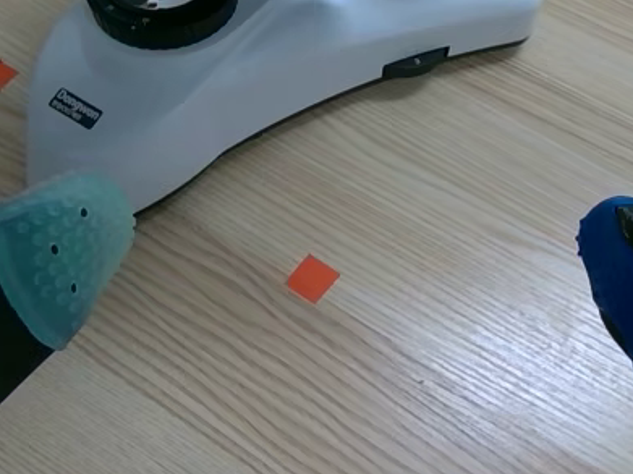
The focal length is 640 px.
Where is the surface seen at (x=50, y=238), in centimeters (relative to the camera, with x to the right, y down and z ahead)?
(-4.0, 0.0, 10.2)

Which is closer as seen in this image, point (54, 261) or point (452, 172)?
point (54, 261)

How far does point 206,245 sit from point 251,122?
0.064 metres

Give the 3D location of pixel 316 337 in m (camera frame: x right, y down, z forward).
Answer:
(0.001, 0.046, 0.297)

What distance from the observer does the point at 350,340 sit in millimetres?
296

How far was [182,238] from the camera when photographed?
32.0cm

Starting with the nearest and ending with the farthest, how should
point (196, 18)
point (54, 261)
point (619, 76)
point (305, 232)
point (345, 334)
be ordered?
1. point (54, 261)
2. point (196, 18)
3. point (345, 334)
4. point (305, 232)
5. point (619, 76)

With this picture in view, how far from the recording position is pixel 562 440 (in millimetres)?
273

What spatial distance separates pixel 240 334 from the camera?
29.8 cm

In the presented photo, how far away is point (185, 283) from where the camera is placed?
1.016 ft

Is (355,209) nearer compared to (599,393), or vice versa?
(599,393)

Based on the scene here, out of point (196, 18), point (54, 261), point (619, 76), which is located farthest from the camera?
point (619, 76)

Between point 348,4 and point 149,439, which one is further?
point 348,4

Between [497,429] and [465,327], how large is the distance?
0.048 meters

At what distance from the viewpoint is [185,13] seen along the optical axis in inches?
10.76

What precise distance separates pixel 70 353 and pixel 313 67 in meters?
0.172

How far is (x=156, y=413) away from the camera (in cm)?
28.3

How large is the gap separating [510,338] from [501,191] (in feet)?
0.269

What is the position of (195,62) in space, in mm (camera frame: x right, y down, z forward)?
(-52, -77, 283)

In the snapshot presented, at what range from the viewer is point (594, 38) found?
38.2cm

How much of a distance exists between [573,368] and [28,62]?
1.100 feet

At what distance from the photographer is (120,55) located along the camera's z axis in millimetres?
285

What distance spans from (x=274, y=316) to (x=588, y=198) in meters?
0.178
